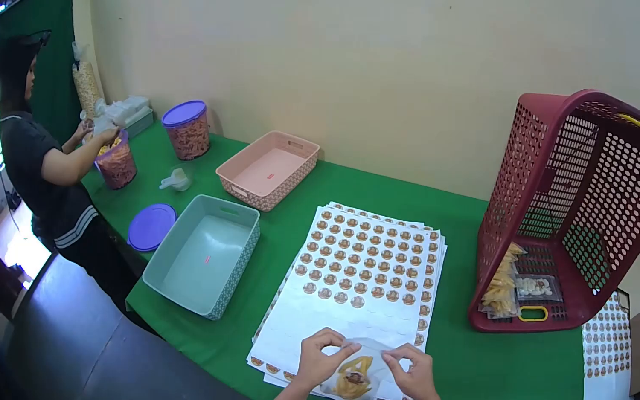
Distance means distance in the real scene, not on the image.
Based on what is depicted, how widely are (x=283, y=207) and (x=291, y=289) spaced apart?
0.27m

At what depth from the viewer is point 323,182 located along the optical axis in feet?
2.85

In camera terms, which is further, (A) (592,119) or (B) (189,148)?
(B) (189,148)

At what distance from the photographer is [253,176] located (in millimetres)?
871

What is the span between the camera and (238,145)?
108.9 centimetres

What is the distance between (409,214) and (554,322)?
552 mm

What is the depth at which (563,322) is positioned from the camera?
1.333ft

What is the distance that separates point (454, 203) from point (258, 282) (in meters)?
0.60

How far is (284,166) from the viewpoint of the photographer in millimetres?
938

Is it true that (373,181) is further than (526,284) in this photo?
Yes

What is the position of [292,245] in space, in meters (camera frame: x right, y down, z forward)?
(-0.075, 0.123, 0.696)

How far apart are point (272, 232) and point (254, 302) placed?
21.3 cm

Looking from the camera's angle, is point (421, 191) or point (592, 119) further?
point (421, 191)

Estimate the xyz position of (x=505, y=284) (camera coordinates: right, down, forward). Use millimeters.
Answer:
(401, 204, 455)

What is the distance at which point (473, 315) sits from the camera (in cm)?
47.4

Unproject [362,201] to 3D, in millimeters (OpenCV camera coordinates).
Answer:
(133, 6, 809)

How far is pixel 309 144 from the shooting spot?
93.0cm

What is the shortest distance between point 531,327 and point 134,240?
1171 millimetres

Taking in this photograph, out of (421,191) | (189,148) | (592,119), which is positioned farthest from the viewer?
(189,148)

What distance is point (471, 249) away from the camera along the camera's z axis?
2.091ft

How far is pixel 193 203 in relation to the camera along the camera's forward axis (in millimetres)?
721

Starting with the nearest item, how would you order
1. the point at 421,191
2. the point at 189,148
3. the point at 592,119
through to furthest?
the point at 592,119
the point at 421,191
the point at 189,148

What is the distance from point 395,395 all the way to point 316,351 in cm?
22.6
